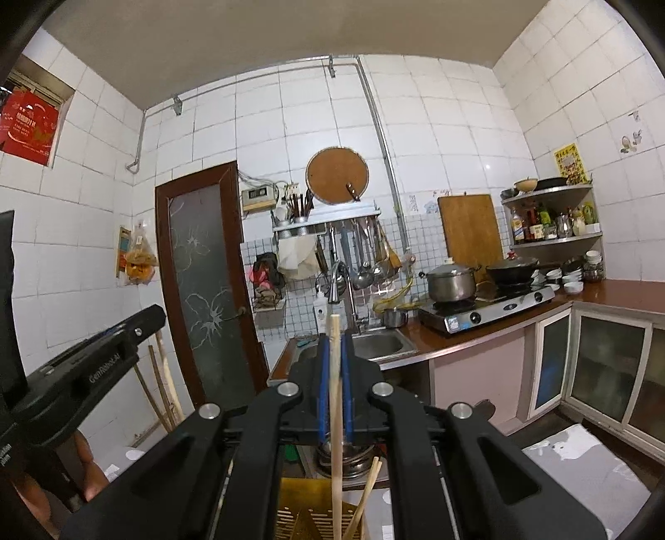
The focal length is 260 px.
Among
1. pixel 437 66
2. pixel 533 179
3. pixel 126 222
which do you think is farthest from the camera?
pixel 437 66

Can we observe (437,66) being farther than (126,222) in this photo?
Yes

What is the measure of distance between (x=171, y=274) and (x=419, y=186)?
168.7 centimetres

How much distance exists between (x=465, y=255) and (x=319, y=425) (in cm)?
160.6

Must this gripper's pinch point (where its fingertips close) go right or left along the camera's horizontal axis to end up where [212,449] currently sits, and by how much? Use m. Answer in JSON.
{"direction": "left", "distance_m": 0.033}

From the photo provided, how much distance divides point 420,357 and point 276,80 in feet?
6.342

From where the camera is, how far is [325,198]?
1433 mm

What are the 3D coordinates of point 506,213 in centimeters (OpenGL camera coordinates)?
(121.6, 42.0, -147.4)

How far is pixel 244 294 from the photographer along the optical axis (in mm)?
1452

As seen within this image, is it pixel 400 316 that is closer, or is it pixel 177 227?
pixel 400 316

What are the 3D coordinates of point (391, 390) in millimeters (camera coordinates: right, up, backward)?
(19, -37, -74)

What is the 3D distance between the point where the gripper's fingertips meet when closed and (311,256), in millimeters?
1197

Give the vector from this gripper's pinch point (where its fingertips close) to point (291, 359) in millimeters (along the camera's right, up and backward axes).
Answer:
(-187, -346, -945)

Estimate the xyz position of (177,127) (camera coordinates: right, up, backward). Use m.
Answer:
(-1.163, 1.083, -1.421)

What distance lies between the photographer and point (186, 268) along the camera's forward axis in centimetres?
145.9

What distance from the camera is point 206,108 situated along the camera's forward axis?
4.674 feet

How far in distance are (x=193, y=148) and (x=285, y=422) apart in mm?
1890

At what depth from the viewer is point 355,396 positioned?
0.075 m

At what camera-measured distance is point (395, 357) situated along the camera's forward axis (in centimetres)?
90.6

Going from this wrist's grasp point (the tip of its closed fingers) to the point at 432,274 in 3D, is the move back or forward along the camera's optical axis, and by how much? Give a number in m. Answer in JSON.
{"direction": "forward", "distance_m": 1.009}

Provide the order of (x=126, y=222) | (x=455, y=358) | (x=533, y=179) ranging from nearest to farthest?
(x=455, y=358), (x=533, y=179), (x=126, y=222)

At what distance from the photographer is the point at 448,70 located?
4.823 feet

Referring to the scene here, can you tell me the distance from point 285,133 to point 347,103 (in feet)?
1.548

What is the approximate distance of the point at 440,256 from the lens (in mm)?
1456

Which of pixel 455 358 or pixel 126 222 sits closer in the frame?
pixel 455 358

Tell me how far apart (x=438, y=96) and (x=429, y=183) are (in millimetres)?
781

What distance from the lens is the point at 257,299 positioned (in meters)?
1.279
